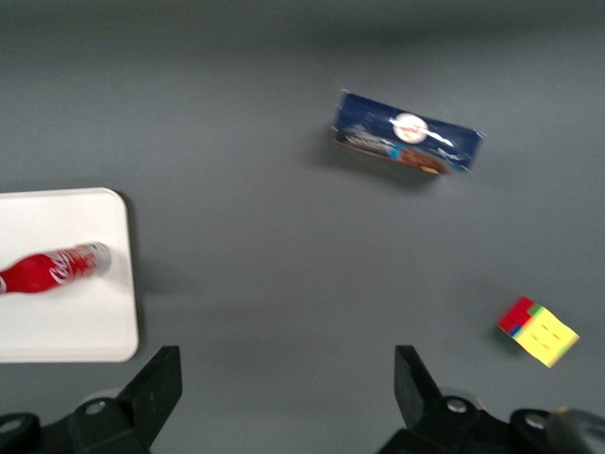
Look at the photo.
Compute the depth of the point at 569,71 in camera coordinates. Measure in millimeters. 482
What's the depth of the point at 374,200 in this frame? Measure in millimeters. 515
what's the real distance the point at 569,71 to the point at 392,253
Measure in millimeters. 338
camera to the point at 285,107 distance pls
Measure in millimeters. 514
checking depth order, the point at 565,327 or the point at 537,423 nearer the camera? point at 537,423
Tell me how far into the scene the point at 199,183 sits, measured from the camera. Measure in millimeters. 532
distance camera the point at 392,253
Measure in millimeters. 519
